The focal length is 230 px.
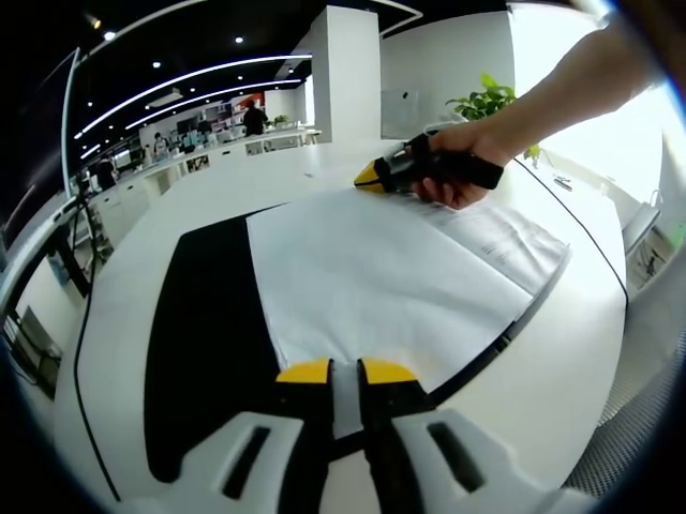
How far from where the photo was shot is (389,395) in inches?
2.94

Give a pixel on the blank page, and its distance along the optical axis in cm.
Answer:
(375, 269), 18.6 cm

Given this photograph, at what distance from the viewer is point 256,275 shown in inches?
7.53

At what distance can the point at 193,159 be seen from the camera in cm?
182.8

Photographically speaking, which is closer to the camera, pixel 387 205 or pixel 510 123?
pixel 510 123

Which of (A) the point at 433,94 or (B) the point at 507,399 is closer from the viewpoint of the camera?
(B) the point at 507,399

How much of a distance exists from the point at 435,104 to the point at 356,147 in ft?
8.24

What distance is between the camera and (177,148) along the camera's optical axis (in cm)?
379.3

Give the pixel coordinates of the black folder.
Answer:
(198, 322)

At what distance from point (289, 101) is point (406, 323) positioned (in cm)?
708.6

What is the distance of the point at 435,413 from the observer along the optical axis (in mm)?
58

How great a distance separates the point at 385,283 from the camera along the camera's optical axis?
0.17m

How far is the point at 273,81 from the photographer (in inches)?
187.35

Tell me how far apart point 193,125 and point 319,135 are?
3677mm

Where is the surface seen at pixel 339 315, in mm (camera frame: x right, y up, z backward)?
(-4, -40, -150)

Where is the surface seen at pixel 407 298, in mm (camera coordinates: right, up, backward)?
(45, -30, -157)

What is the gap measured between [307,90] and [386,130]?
3.55 m

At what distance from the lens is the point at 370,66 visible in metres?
2.13

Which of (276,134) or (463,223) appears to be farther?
(276,134)
